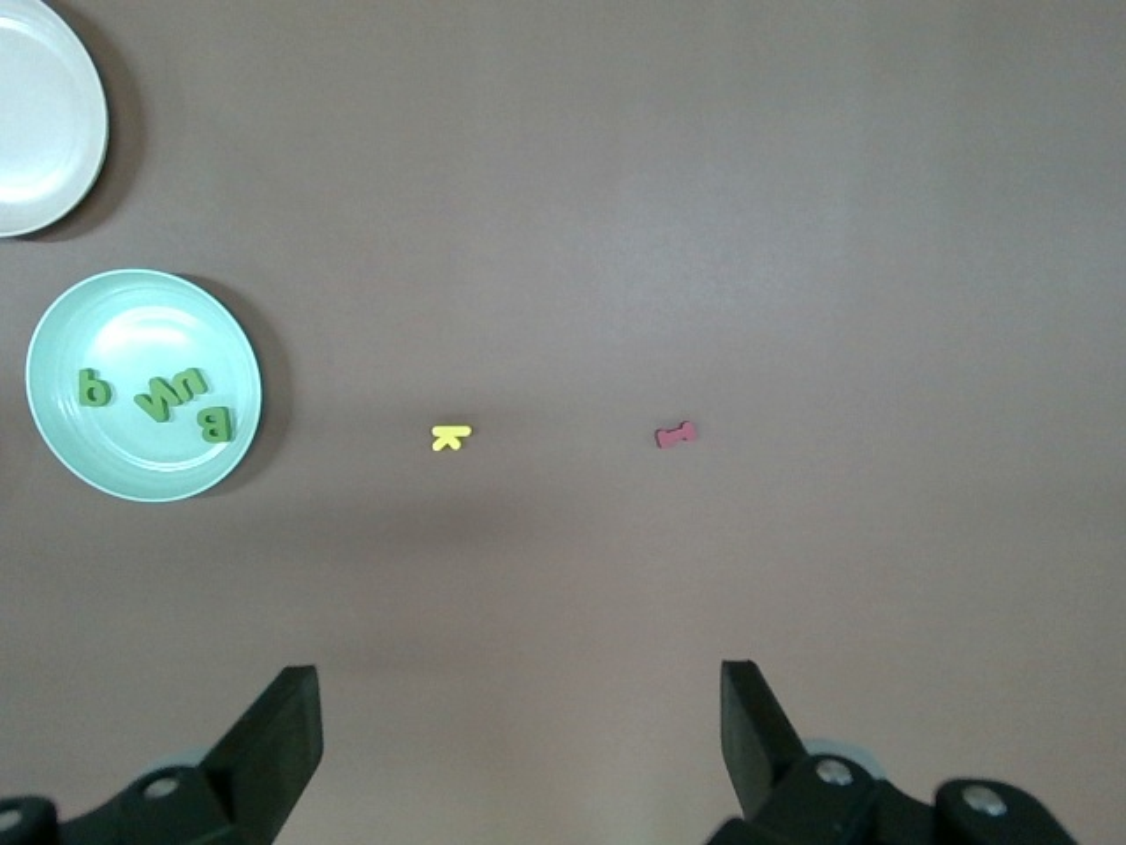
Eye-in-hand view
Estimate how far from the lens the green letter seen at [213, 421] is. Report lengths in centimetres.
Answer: 58.8 centimetres
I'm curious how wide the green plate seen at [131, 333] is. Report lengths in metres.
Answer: 0.195 metres
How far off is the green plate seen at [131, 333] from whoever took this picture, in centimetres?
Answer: 58.2 centimetres
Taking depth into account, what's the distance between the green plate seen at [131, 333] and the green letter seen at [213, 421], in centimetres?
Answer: 10.3 centimetres
